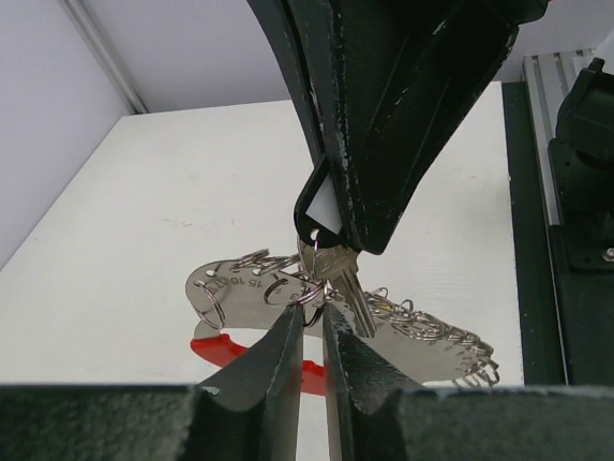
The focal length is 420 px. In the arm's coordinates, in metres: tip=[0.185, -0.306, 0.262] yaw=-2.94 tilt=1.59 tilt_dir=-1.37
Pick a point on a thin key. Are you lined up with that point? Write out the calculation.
Thin key: at (333, 263)
Spot straight below the gripper: (311, 312)
Gap right in the picture ≈ 0.011 m
Gap up in the picture ≈ 0.009 m
Picture right, in the arm's axes = (cos(yaw), sin(yaw)) = (cos(-2.94), sin(-2.94)) = (-0.980, -0.200)
Picture up, in the arm's axes = (-sin(yaw), cos(yaw)) = (0.200, -0.980)
Move = gap right × picture right + gap up × picture up = 0.011 × (-0.980, -0.200) + 0.009 × (0.200, -0.980) = (-0.009, -0.011) m
Target = tip + move = (0.185, -0.306) + (-0.009, -0.011) = (0.176, -0.317) m
Length of the move = √((-0.009)² + (-0.011)²) = 0.014 m
Lined up (within 0.02 m)? 0.014 < 0.02, so yes
